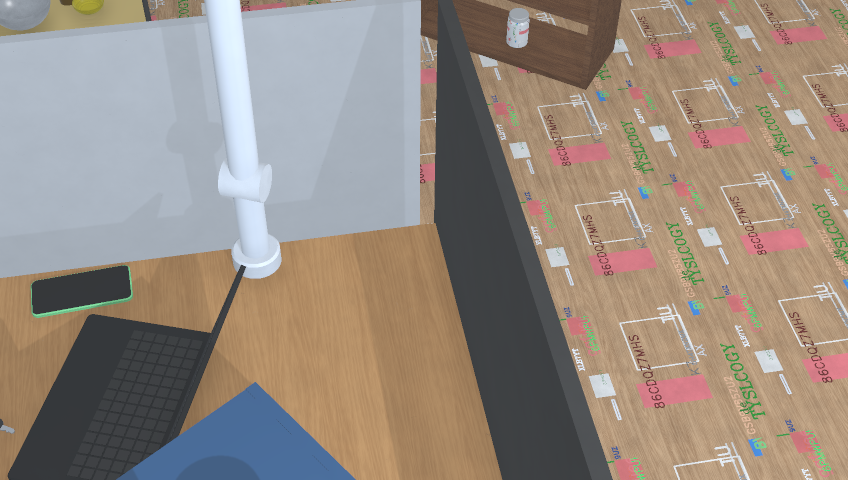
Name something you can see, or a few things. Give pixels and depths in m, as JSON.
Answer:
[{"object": "laptop", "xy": [117, 398], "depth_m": 1.709}]

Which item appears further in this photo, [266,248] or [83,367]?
[266,248]

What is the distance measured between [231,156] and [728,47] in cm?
209.0

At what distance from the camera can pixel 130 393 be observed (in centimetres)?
171.6

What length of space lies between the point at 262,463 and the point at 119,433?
448 mm

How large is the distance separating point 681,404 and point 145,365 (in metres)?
1.263

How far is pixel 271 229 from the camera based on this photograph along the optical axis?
7.491ft

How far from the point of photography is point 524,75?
3294 millimetres

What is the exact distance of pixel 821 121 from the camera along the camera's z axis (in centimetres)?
316.7

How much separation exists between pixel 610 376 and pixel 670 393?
0.135 metres

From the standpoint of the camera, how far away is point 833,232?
2.883 m

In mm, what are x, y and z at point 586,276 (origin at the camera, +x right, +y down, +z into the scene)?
(389, 87, 2779)

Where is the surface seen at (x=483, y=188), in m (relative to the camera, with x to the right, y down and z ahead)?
(0.077, -0.066, 1.493)

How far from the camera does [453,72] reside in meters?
1.605

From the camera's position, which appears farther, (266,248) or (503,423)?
(266,248)

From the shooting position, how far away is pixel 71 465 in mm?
1632

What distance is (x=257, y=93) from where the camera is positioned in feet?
6.666

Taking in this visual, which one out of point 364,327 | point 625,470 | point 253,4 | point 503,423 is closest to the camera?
point 503,423
